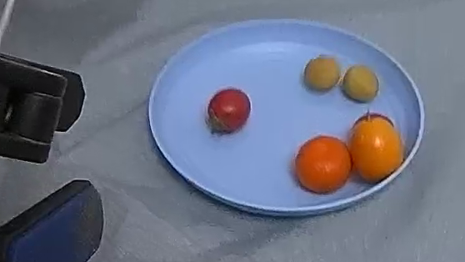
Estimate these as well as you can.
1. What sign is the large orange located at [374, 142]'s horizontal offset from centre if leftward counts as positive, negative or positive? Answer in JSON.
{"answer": "negative"}
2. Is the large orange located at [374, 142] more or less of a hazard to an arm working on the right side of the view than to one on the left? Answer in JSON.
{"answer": "more"}
